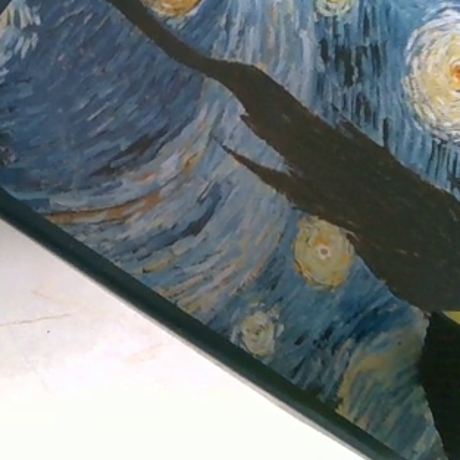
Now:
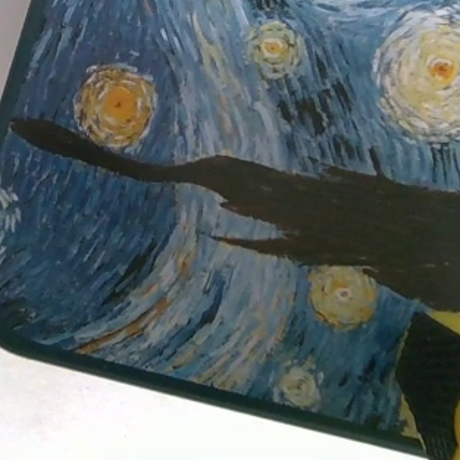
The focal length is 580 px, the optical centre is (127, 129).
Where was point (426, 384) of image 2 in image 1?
on the gripper
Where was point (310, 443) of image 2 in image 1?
hidden
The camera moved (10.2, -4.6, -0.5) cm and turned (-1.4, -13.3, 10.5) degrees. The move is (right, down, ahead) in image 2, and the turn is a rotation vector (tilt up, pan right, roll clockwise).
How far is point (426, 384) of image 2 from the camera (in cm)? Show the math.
Match in image 1: it moves with the camera, so can't triangulate
Depth ≈ 8.7 cm
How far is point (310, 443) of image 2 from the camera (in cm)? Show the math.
Match in image 1: hidden, so can't triangulate
Depth ≈ 16.5 cm
